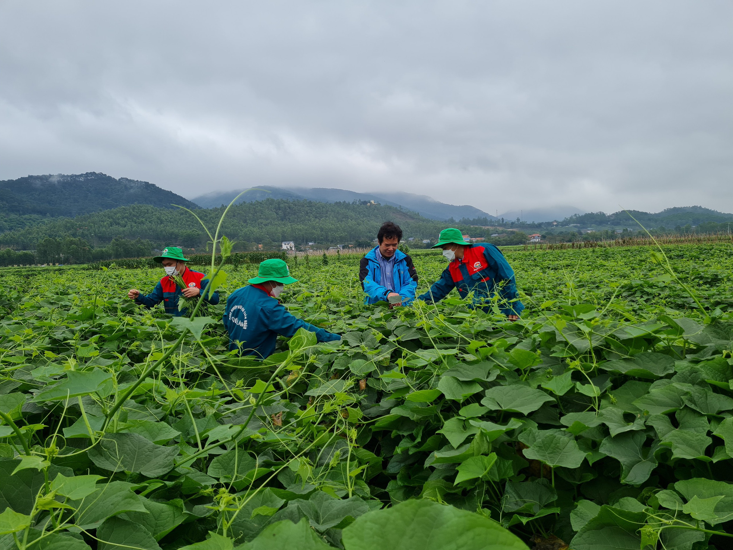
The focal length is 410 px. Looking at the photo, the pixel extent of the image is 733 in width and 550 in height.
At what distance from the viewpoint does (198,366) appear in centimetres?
253

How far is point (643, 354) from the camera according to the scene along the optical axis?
1.62m

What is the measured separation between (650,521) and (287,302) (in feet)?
15.4

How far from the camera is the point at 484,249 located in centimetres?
492

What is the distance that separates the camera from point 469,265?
5018 millimetres

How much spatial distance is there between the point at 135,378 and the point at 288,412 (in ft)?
2.67

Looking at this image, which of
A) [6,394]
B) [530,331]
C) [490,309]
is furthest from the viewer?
[490,309]

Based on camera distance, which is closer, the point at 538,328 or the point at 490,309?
the point at 538,328

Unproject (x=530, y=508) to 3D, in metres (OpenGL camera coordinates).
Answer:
(0.53, -0.75, -1.31)

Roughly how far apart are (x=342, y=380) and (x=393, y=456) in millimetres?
552

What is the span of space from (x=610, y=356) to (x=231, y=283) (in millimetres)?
6106

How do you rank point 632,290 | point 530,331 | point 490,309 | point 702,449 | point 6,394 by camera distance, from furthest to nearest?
point 632,290, point 490,309, point 530,331, point 6,394, point 702,449

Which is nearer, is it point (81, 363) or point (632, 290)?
point (81, 363)

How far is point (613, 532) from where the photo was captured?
110 cm

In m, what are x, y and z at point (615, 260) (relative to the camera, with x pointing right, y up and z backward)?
(11.92, 0.70, -19.50)

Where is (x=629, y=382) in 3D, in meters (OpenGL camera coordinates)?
(0.98, -0.40, -1.52)

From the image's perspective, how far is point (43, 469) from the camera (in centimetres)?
103

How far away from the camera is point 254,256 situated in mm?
49645

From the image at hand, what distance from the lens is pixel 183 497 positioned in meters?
1.26

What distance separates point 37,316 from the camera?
4572 millimetres

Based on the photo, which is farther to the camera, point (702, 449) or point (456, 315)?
point (456, 315)

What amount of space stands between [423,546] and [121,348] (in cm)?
329

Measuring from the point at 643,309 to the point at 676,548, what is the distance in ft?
16.8
